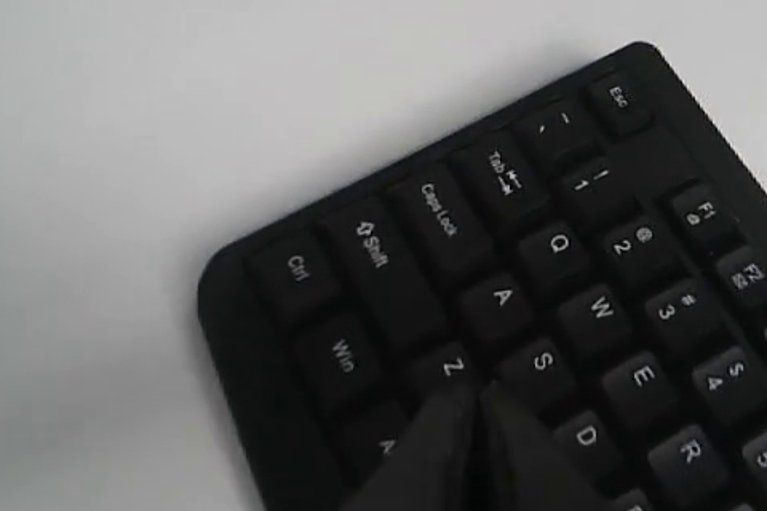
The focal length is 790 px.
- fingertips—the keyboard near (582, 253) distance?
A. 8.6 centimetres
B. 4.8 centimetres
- A.
